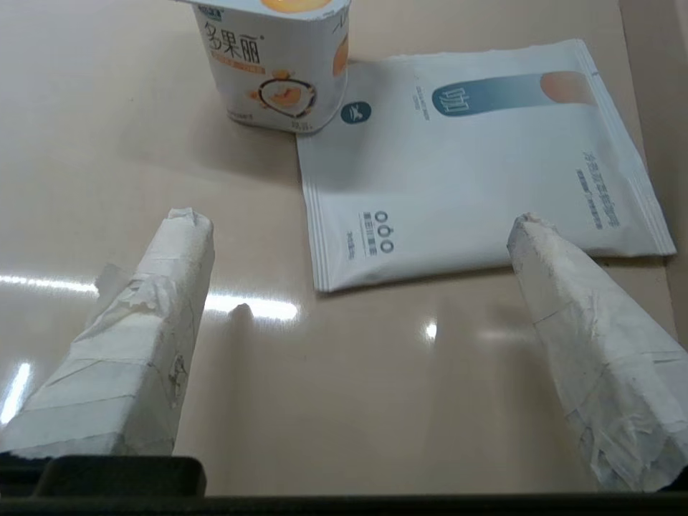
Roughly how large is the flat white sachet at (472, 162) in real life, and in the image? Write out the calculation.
Physical size ≈ 12.3 cm
Opposite edges: (301, 181), (634, 145)
Apparent size = √((634 - 301)² + (181 - 145)²) = 335 px
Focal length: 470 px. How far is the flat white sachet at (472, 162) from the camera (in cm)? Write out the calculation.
Depth = focal length × physical size / apparent size = 470 × 12.3 / 335 = 17.3 cm
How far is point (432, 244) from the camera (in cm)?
15.8
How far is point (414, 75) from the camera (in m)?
0.189
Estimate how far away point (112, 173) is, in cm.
17.5
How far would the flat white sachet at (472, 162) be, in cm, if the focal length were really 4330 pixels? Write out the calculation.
Depth = focal length × physical size / apparent size = 4330 × 12.3 / 335 = 159.0 cm
